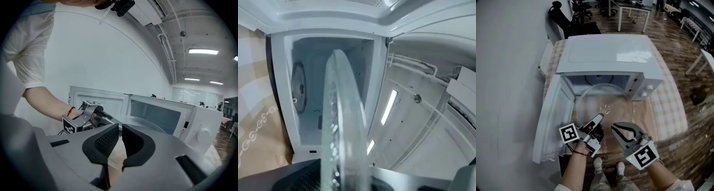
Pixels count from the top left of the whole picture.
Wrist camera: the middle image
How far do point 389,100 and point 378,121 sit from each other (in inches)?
74.27

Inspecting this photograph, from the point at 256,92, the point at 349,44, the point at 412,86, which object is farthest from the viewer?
the point at 412,86

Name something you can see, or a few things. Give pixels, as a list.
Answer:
- plate (344, 162)

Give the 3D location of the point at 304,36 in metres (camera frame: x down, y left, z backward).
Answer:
(-0.125, 0.097, -0.163)

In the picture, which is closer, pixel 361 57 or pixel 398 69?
pixel 361 57

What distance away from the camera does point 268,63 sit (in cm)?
13.5

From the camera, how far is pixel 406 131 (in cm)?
305.2

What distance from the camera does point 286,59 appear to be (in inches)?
5.97

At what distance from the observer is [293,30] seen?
0.132 metres

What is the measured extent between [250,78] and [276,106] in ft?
0.318

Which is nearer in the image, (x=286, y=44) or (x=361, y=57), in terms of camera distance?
(x=286, y=44)

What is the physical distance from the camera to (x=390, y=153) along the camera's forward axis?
3439mm

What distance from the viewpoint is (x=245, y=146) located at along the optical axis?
0.060m

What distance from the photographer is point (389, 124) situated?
387.6cm

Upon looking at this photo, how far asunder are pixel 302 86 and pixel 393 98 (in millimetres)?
2848

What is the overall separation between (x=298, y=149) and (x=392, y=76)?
14.004 ft

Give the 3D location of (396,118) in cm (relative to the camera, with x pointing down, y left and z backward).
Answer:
(82.7, -153.9, -357.8)

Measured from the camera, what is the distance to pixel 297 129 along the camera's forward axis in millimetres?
200
